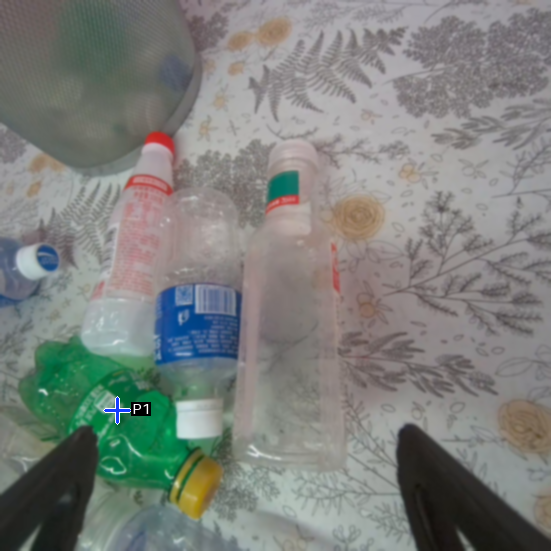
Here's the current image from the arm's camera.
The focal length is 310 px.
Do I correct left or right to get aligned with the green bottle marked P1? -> left
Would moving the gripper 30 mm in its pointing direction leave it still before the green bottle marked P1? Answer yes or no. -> yes
